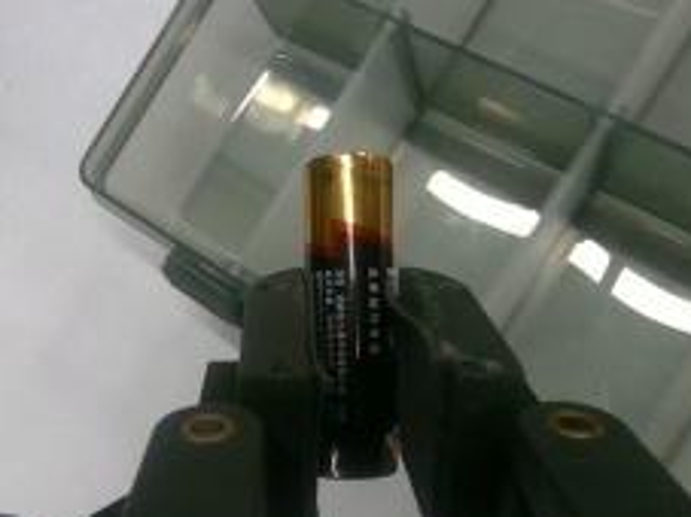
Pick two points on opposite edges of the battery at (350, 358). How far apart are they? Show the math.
Physical size ~ 4.6 cm
Endpoints: (347, 153), (352, 475)
Size in the image = sqrt((352 - 347)**2 + (475 - 153)**2) = 322 px
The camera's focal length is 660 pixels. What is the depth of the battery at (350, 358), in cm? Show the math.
Distance = focal length * physical size / size in the image = 660 * 4.6 / 322 = 9.4 cm
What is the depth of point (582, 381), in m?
0.154
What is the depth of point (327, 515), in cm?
16.9
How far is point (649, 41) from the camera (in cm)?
15.6
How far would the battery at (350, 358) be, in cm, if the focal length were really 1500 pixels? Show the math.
Distance = focal length * physical size / size in the image = 1500 * 4.6 / 322 = 21.4 cm
